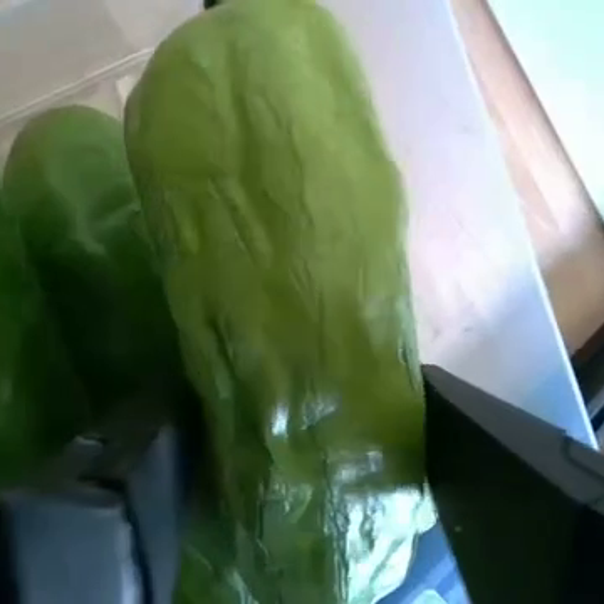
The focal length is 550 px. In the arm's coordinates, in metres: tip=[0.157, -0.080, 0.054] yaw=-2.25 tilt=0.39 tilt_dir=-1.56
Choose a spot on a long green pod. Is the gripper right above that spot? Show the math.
Long green pod: at (279, 319)
Going straight down, the gripper lands at: (313, 395)
Offset right in the picture: about -0.015 m
Offset up in the picture: about 0.019 m
Picture right, in the arm's axes = (cos(yaw), sin(yaw)) = (cos(-2.25), sin(-2.25)) = (-0.628, -0.778)
Picture up, in the arm's axes = (-sin(yaw), cos(yaw)) = (0.778, -0.628)
Move = offset right * picture right + offset up * picture up = -0.015 * (-0.628, -0.778) + 0.019 * (0.778, -0.628) = (0.024, 0.000) m
Target = tip + move = (0.157, -0.080) + (0.024, 0.000) = (0.181, -0.080) m
Distance to move = sqrt(0.024^2 + 0.000^2) = 0.024 m
Lined up (within 0.02 m)? 0.024 >= 0.02, so no
